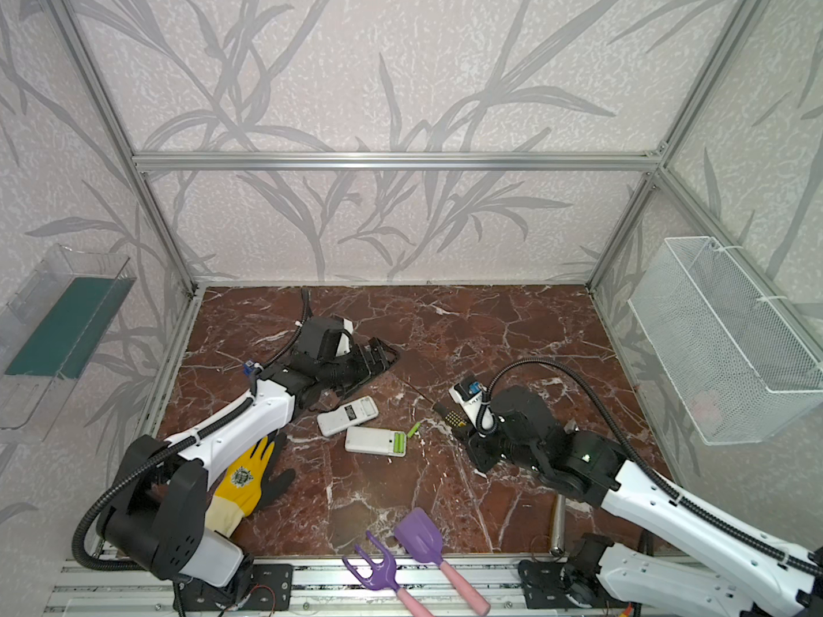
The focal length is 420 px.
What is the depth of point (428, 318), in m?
1.180
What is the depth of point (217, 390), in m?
1.029
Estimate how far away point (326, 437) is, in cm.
94.2
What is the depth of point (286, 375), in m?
0.641
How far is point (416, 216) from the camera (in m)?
1.123
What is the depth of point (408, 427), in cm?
96.1
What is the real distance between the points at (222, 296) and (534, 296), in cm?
90.3
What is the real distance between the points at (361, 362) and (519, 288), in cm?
68.8
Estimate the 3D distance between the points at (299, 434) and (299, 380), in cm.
35.3
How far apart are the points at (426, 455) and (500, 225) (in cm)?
63.7
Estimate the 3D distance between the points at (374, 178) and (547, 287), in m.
0.606
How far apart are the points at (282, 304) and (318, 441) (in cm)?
43.7
